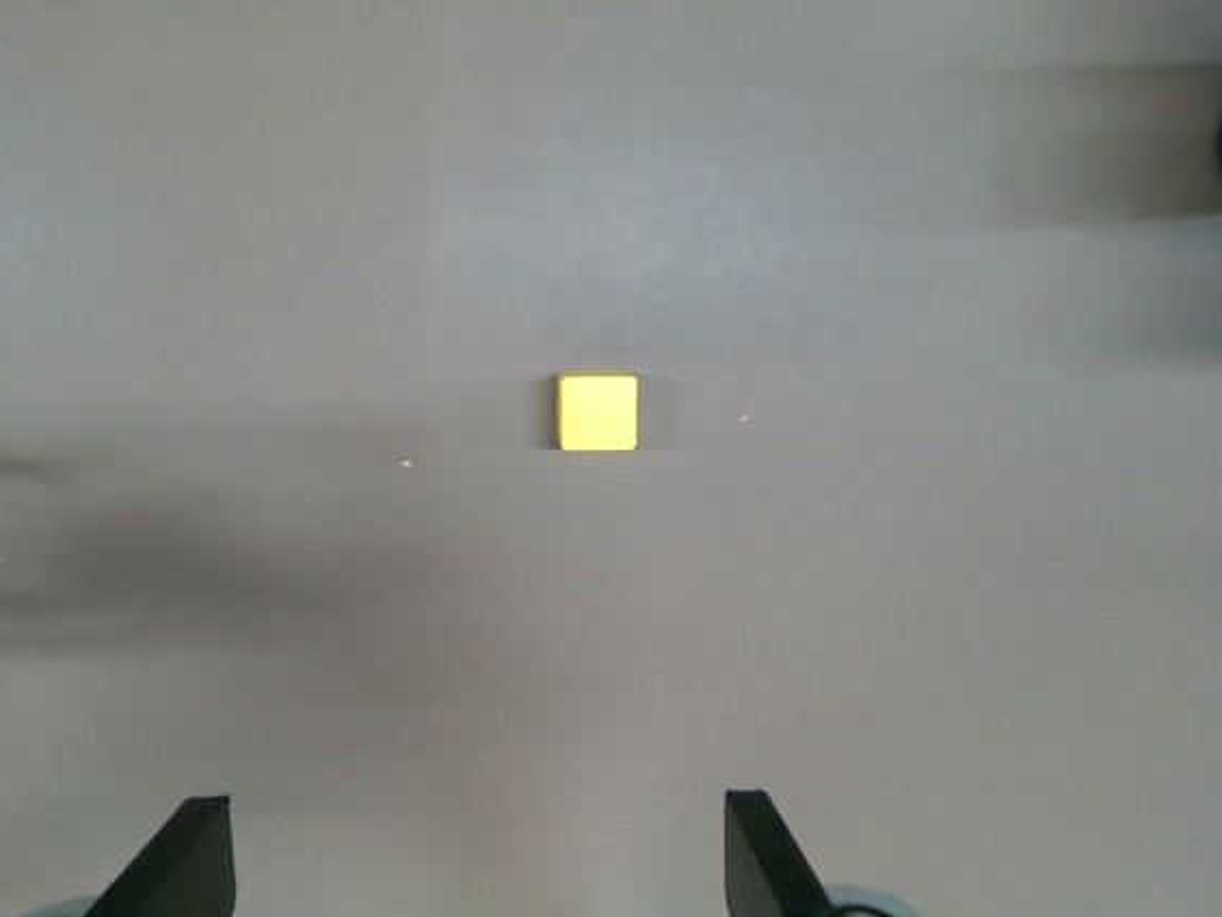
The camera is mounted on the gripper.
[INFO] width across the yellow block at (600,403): 5.2 cm.
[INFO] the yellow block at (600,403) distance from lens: 56.2 cm.
